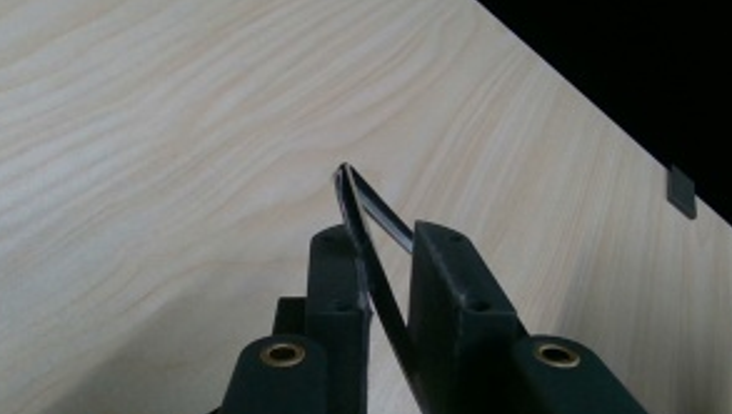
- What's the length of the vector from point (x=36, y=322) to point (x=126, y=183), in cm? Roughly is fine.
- ~5 centimeters
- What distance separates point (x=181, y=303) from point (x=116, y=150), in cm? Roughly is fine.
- ~5 centimeters
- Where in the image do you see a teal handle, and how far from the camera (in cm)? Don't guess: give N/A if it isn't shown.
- N/A
